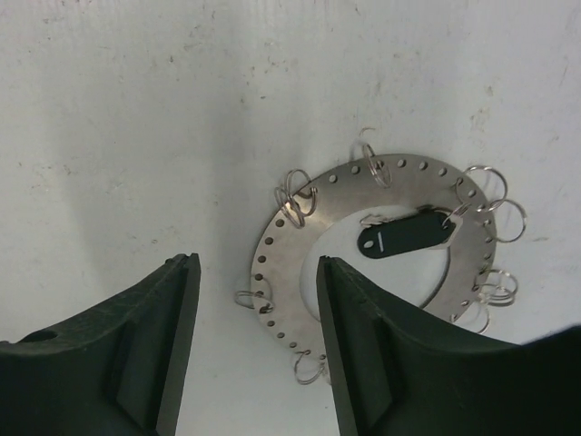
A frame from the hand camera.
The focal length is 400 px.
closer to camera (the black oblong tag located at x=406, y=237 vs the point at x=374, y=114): point at x=374, y=114
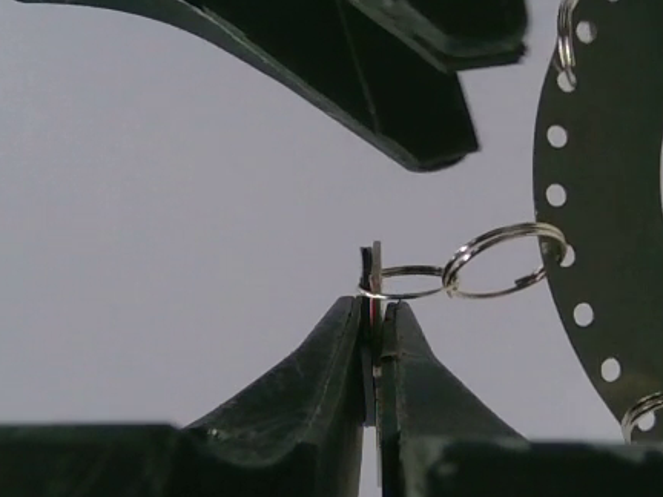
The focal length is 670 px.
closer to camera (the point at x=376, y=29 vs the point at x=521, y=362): point at x=376, y=29
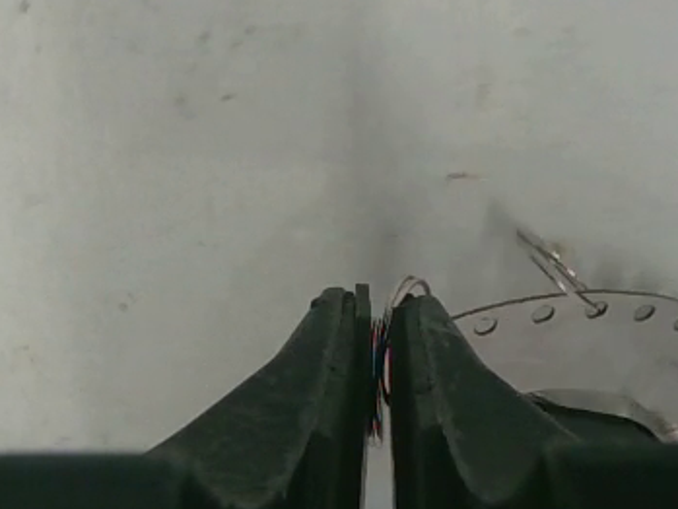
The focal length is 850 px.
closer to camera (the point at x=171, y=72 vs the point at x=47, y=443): point at x=171, y=72
